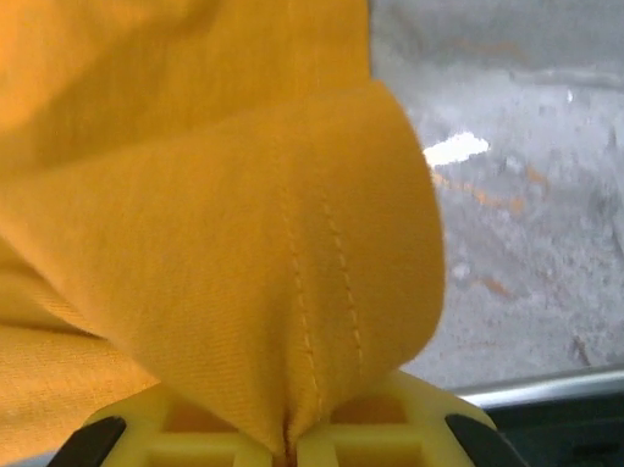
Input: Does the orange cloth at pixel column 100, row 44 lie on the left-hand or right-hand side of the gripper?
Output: left
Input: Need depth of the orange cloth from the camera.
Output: approximately 0.137 metres
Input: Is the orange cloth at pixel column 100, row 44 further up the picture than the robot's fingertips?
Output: yes
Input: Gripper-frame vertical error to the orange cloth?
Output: 0.050 metres up
